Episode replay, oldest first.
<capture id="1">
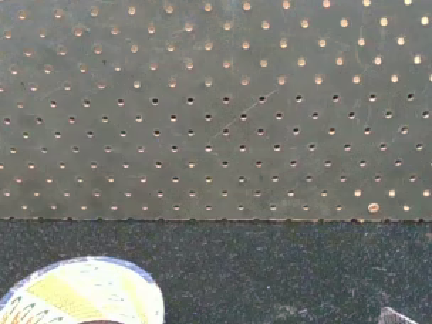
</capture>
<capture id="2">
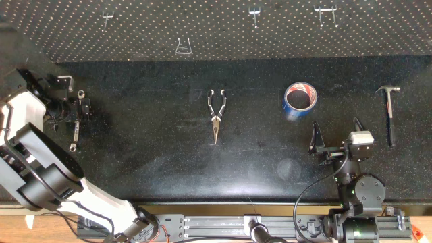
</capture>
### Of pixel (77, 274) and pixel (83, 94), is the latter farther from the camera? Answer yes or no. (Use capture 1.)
Yes.

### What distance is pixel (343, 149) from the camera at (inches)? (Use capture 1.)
14.1in.

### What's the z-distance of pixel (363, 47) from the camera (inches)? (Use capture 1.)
12.7in.

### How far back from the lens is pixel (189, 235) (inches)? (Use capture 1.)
14.5in.

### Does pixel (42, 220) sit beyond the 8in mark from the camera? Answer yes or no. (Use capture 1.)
Yes.

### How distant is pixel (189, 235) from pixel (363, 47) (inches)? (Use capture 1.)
7.2in.

